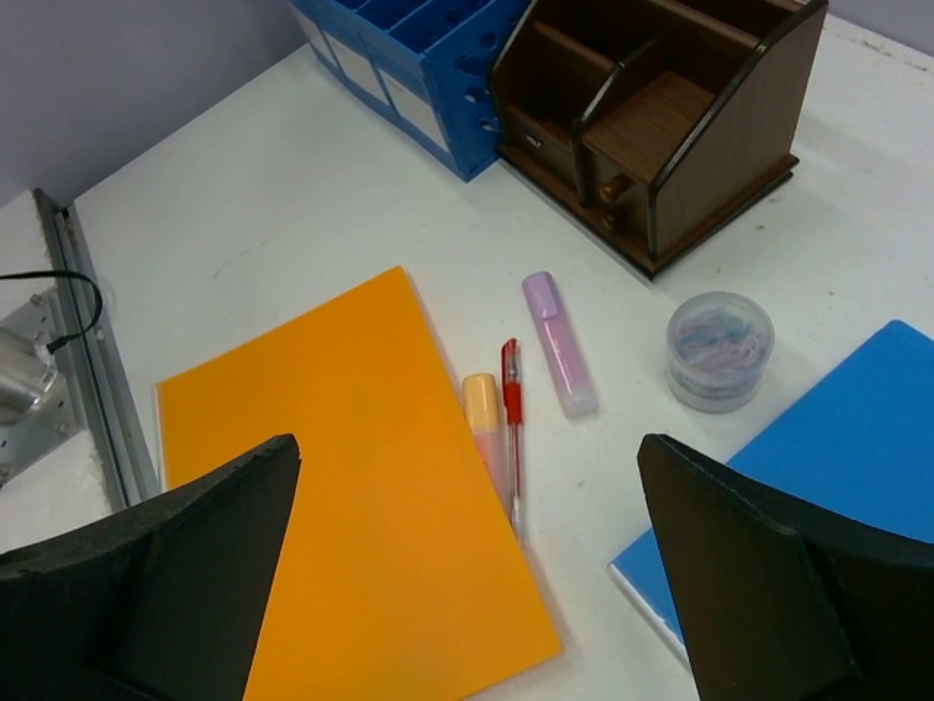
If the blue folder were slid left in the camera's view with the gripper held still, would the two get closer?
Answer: yes
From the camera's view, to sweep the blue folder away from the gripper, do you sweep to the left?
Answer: no
